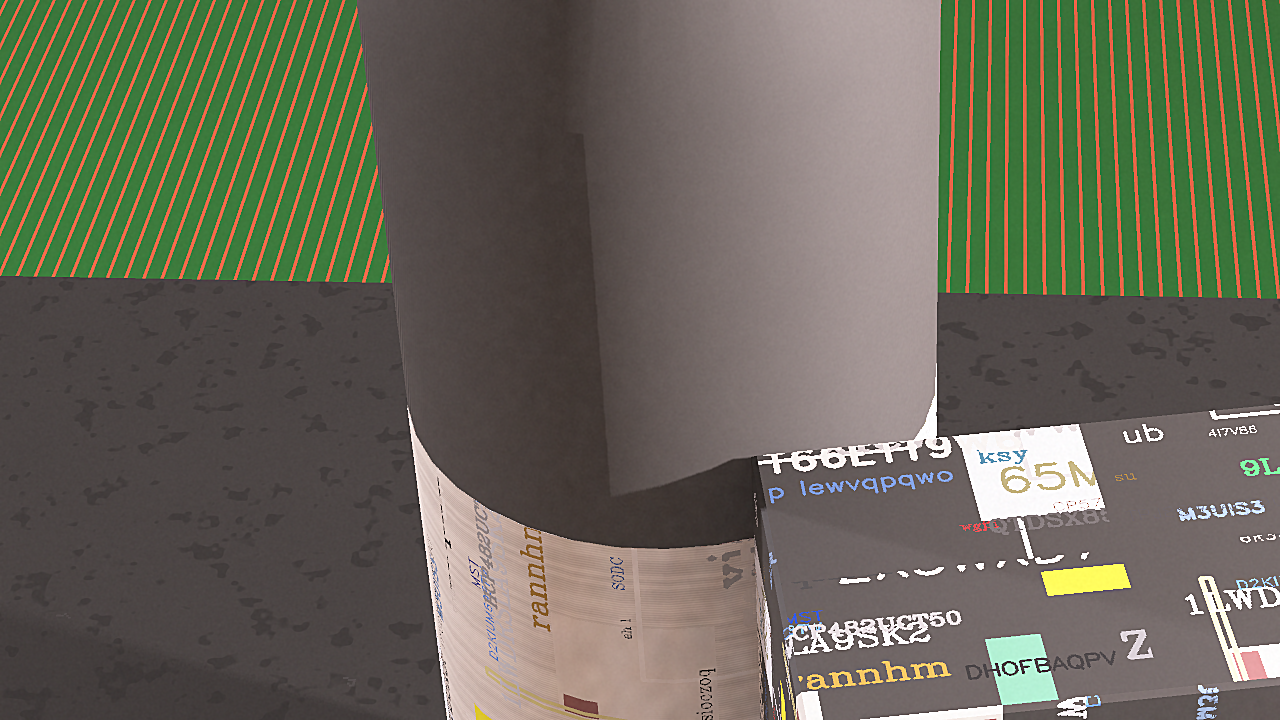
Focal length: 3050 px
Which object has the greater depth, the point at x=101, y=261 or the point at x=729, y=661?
point at x=101, y=261
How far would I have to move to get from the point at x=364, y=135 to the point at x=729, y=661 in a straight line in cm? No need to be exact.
180
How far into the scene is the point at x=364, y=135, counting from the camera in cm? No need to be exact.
226
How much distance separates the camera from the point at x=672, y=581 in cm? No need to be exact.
48
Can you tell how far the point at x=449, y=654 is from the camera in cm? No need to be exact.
52
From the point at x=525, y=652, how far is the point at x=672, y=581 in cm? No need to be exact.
3
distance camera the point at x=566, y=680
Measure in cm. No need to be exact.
50
